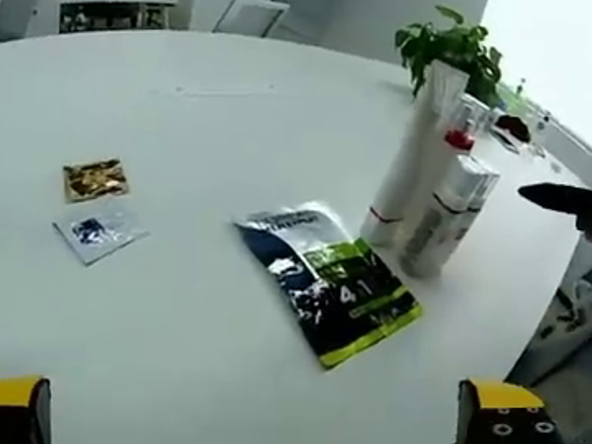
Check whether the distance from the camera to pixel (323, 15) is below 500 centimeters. yep
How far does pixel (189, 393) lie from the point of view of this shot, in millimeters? 184
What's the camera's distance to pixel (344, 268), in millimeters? 304
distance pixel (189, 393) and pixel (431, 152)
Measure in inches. 10.9
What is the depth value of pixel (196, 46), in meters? 0.838
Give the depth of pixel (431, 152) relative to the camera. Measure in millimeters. 299
